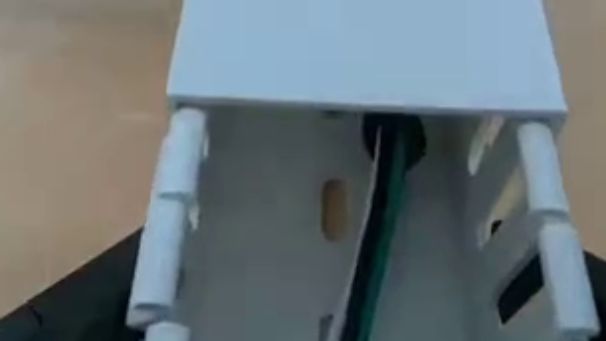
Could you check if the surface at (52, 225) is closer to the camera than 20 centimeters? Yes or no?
yes

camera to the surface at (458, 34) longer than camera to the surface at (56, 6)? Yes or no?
no

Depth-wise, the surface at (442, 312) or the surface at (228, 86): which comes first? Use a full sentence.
Between the surface at (228, 86) and the surface at (442, 312), the nearer to the camera turns out to be the surface at (228, 86).

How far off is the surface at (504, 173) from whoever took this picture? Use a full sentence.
From the look of it, the surface at (504, 173) is 9.5 centimeters from the camera.

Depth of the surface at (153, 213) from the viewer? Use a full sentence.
From the lens, the surface at (153, 213) is about 7.8 centimeters away.

